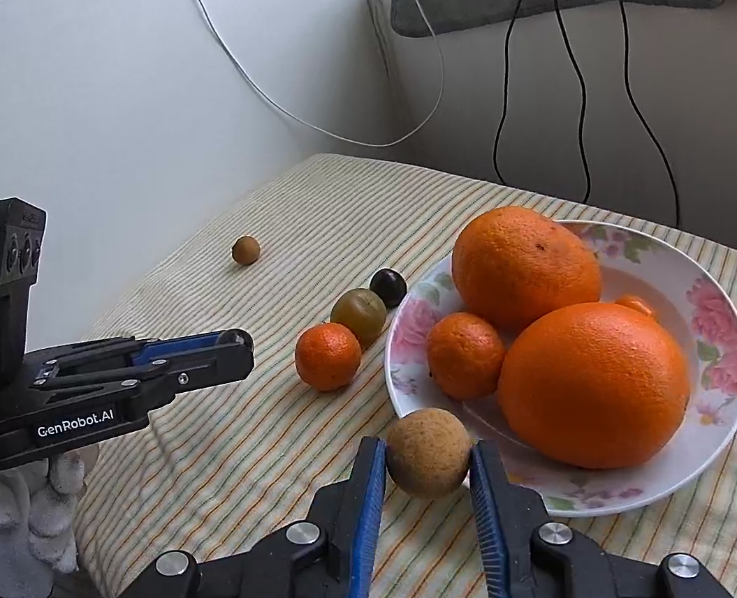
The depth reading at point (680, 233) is 25 cm.
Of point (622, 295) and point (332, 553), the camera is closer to point (332, 553).
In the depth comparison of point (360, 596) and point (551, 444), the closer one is point (360, 596).
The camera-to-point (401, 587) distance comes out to 14 cm.
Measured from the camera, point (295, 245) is 38 cm away.
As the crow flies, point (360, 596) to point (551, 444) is 10 cm.
